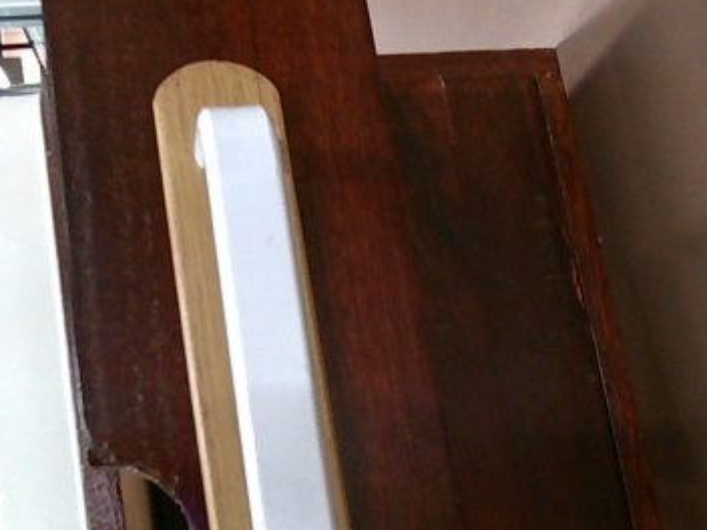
Query: Distance of the white bar handle near (278,436) from the lens?
Result: 13.6 cm
Query: Point (5,193) is less than 40 cm from camera, true? Write 1 for yes and 0 for no.
Result: 1
Query: Give me the depth of point (113,324).
Result: 16.8 cm
Query: Depth to point (354,175), please.
Result: 18.3 cm
Query: From where this photo was taken, how far away is point (491,354)?
Result: 29.2 cm
Query: What depth does the camera see point (521,484) at?
Result: 28.3 cm
Query: i need the depth for point (207,468)
Result: 15.4 cm
